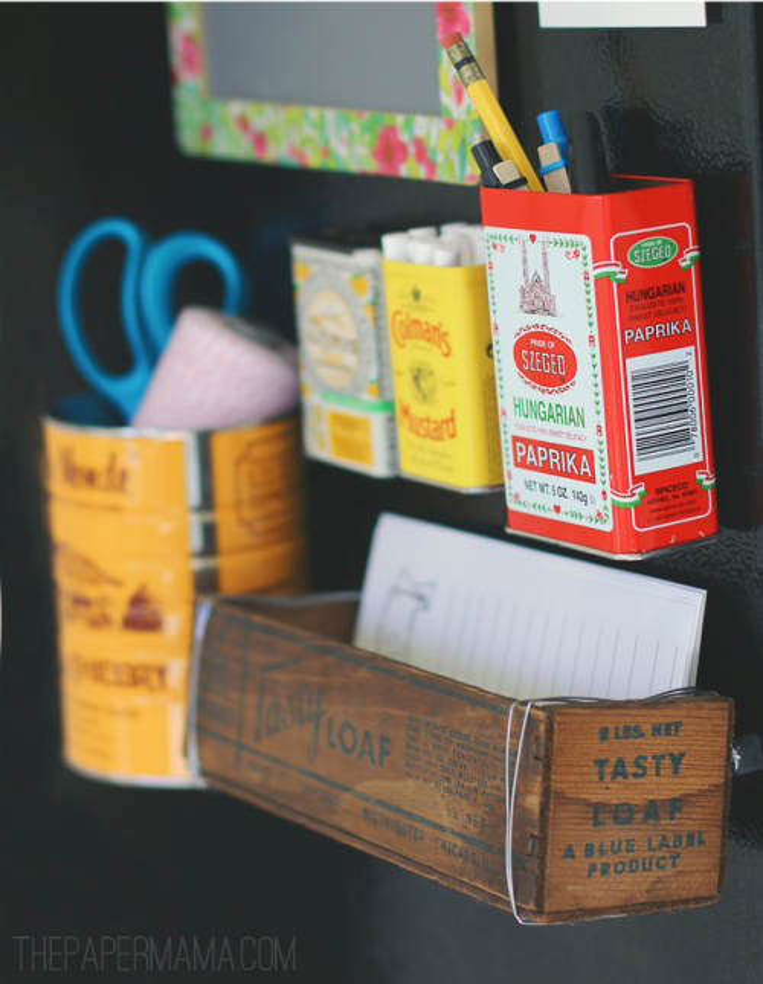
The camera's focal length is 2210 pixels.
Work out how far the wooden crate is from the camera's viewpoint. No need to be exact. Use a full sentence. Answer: The range from the camera to the wooden crate is 29 inches.
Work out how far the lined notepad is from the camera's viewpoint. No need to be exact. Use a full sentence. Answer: The range from the camera to the lined notepad is 31 inches.
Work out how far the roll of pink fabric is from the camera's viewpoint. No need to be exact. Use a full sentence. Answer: The range from the camera to the roll of pink fabric is 34 inches.
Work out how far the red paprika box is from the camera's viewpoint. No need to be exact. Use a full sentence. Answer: The range from the camera to the red paprika box is 28 inches.
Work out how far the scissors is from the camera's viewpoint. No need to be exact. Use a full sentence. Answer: The range from the camera to the scissors is 35 inches.
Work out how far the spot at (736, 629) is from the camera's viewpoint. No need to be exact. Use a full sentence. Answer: The range from the camera to the spot at (736, 629) is 29 inches.
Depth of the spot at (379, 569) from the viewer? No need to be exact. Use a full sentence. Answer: The camera sees the spot at (379, 569) at a depth of 33 inches.
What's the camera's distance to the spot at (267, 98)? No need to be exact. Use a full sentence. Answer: The photo places the spot at (267, 98) at a depth of 35 inches.
